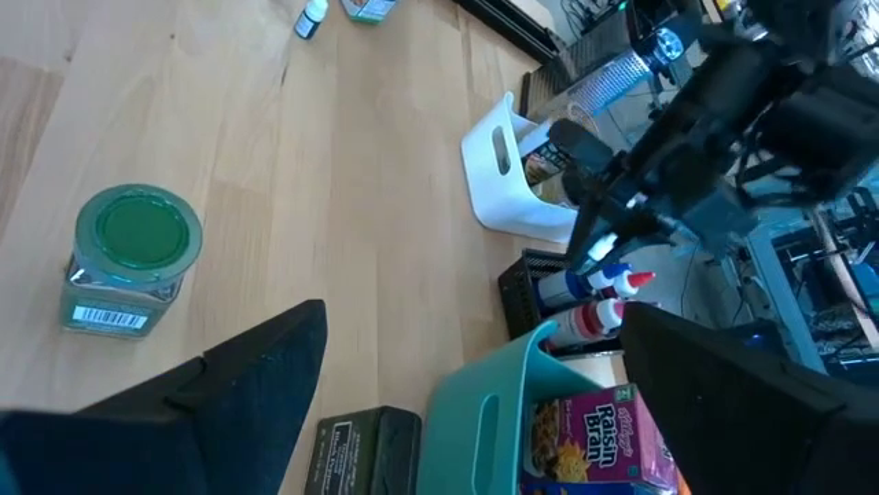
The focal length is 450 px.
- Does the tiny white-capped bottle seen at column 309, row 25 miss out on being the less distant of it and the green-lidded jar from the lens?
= yes
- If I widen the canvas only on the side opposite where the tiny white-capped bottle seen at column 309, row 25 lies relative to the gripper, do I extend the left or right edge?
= right
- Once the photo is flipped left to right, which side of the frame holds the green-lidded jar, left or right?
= right
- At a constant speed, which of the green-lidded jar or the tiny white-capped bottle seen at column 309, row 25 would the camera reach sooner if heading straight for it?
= the green-lidded jar
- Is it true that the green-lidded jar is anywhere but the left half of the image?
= no
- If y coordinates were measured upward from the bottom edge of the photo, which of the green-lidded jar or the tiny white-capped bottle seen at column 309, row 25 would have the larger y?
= the tiny white-capped bottle
